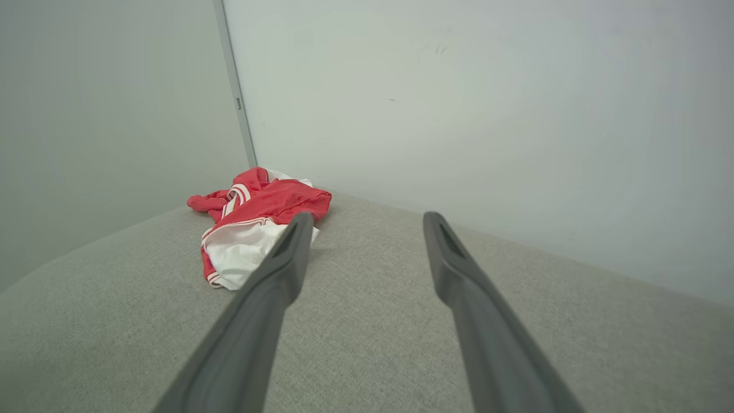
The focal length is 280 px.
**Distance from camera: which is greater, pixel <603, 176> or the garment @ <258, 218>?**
pixel <603, 176>

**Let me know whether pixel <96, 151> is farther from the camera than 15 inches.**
yes

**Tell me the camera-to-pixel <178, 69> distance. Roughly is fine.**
31 inches

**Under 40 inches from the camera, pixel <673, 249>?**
yes

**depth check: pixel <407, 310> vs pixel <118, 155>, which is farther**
pixel <118, 155>

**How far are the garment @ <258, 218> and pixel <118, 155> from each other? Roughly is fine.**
26 inches

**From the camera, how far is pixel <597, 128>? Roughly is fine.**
16 inches

